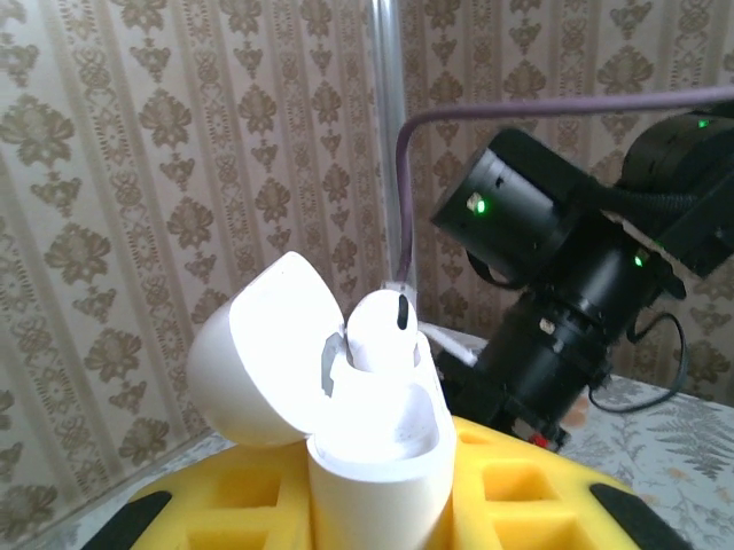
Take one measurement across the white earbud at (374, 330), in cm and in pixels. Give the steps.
True size ≈ 1.5 cm
Edge pixels: (346, 330), (416, 330)
Size in the image = 416 - 346 = 70 px
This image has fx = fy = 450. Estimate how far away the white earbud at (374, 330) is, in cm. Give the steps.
Depth = focal length * true size / size in the image = 450 * 1.5 / 70 = 9.6 cm
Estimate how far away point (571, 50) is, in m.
0.635
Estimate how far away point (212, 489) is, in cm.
6.2
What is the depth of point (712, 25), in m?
0.531
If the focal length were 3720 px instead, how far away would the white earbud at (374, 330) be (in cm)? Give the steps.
Depth = focal length * true size / size in the image = 3720 * 1.5 / 70 = 79.7 cm
